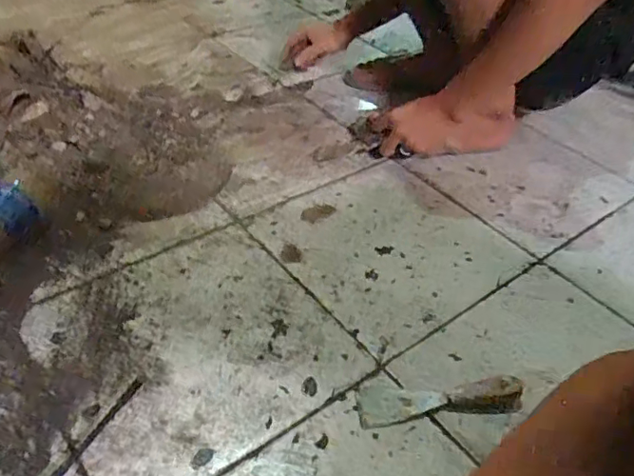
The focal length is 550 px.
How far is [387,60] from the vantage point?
1.146 m

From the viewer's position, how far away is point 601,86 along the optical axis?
1082mm

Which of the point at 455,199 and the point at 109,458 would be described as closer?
the point at 109,458

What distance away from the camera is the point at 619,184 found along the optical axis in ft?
2.973

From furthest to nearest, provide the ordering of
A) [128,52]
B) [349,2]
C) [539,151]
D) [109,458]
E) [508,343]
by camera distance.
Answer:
[349,2] > [128,52] > [539,151] > [508,343] > [109,458]

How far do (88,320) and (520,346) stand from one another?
498mm

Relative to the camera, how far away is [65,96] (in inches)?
34.59

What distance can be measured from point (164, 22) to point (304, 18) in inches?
13.38

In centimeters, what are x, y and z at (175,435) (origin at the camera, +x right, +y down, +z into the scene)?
(-13.5, 18.8, 52.7)

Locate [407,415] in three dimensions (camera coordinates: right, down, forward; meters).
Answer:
(0.092, 0.180, 0.556)

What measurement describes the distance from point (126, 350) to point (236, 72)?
0.690 meters

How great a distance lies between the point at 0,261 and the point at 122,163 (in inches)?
8.14

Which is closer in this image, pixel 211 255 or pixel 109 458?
pixel 109 458

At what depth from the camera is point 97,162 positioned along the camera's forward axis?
775mm

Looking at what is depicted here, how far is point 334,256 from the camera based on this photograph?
726mm

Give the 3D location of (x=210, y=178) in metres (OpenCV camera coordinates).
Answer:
(-0.156, -0.087, 0.812)

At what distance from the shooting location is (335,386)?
578 millimetres

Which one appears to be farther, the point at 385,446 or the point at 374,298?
the point at 374,298

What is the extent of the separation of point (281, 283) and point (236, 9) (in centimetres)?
90.9

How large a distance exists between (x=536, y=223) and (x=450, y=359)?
0.307 metres

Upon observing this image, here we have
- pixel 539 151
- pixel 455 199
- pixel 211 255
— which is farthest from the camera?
pixel 539 151

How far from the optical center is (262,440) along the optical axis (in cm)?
53.3

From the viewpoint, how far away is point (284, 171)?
85.9 centimetres
